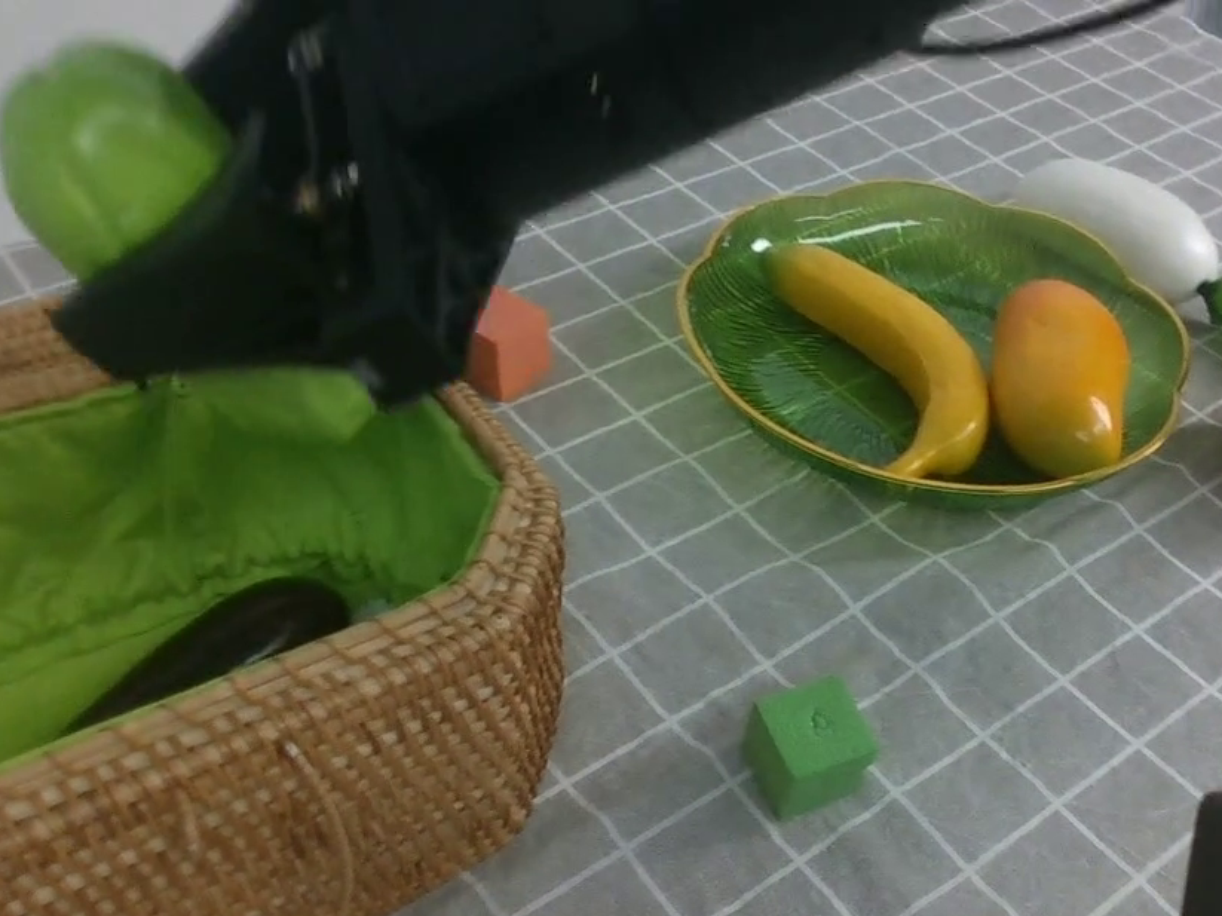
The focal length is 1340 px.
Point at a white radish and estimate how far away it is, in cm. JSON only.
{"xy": [1114, 221], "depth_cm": 77.7}
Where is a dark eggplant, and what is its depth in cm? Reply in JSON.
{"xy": [217, 648], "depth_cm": 46.7}
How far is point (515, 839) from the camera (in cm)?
48.3
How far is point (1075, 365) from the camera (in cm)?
60.8
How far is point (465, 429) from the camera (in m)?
0.45
